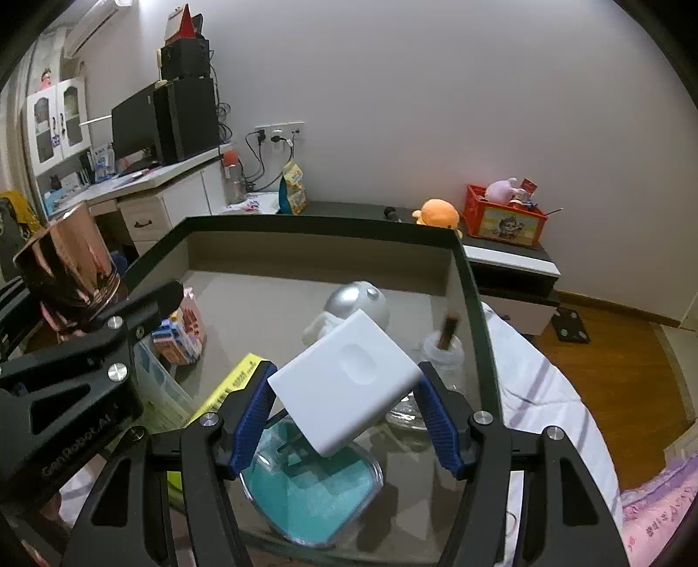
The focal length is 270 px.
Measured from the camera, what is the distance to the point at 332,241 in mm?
235

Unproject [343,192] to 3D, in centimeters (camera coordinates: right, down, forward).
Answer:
(0.0, -48.3, 115.6)

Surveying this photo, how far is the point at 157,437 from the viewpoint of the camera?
0.06m

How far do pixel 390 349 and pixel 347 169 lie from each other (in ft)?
3.75

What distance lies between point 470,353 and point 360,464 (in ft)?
0.29

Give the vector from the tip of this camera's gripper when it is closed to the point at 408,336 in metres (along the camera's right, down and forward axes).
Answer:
(0.047, -0.009, 0.065)

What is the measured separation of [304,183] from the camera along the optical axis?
1157 mm

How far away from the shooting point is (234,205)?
1.10m

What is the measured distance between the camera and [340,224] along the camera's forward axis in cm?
22.7

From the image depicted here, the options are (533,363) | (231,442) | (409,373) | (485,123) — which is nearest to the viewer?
(231,442)

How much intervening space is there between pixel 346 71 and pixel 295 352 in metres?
1.12

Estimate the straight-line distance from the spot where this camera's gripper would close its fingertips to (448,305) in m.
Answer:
0.12

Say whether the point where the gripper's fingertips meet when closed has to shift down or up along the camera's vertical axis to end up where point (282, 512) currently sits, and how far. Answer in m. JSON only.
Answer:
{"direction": "down", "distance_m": 0.047}

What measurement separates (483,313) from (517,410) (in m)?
0.08

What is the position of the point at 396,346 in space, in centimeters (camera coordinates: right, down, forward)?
(1.9, 1.7, 9.6)

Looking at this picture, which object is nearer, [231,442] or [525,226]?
[231,442]

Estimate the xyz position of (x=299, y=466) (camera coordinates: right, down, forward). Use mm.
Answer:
(-18, 70, 97)

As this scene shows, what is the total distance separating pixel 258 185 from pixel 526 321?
1360mm

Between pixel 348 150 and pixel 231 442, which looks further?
pixel 348 150

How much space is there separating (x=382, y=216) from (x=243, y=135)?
0.77 meters

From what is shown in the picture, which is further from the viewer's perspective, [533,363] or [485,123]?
[485,123]

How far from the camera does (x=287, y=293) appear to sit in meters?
0.23

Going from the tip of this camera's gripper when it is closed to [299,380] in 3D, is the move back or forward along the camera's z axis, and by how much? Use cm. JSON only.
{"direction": "back", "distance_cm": 3.4}

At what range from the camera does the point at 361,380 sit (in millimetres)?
92

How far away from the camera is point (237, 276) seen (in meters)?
0.25

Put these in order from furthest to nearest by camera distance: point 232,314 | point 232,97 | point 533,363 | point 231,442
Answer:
1. point 232,97
2. point 232,314
3. point 533,363
4. point 231,442

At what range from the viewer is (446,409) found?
0.08m
